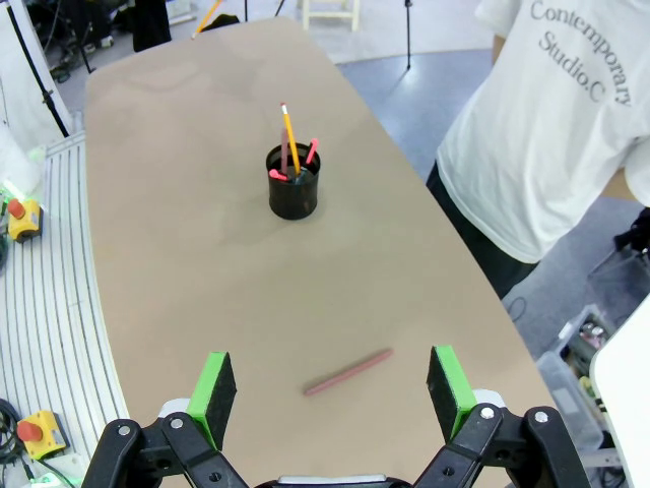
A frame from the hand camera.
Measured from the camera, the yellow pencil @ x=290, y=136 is 21 in away.
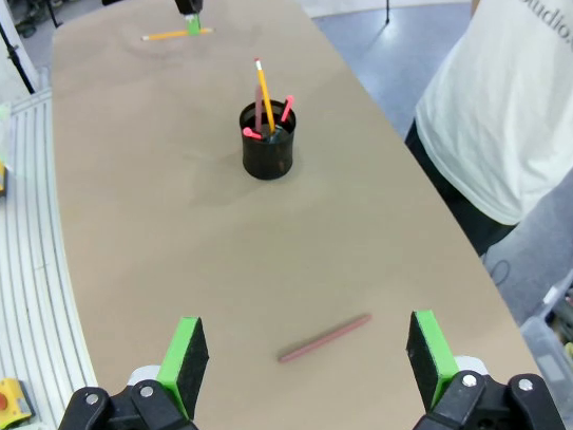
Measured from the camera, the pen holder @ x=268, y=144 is 21 in away.
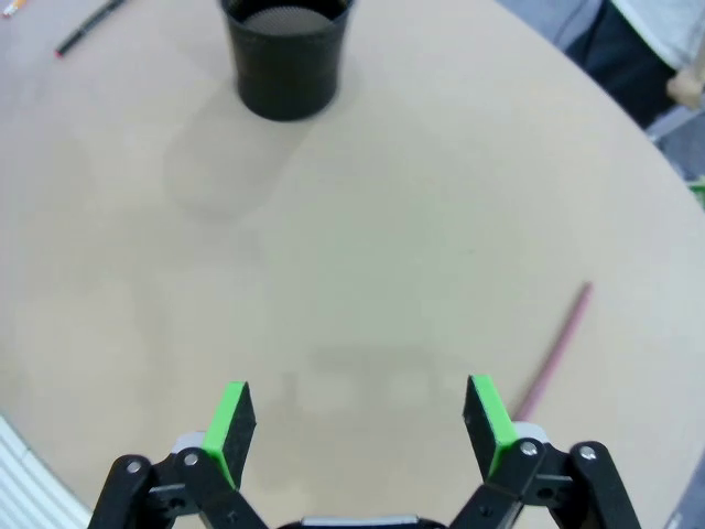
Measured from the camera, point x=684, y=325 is 12 in away.
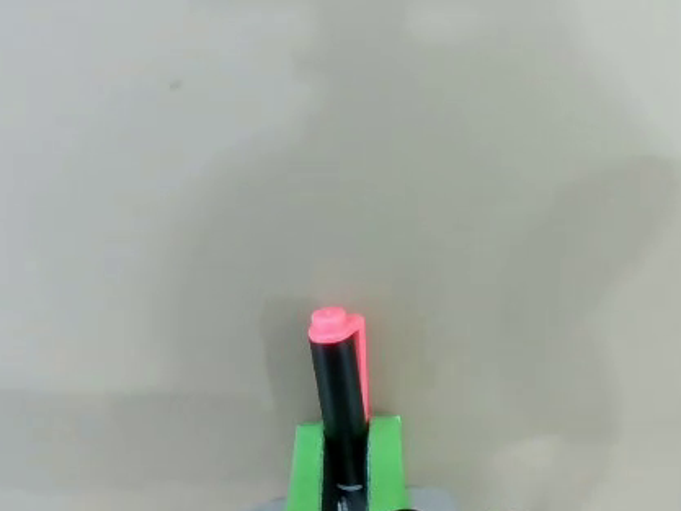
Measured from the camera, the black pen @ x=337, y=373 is 5 in away.
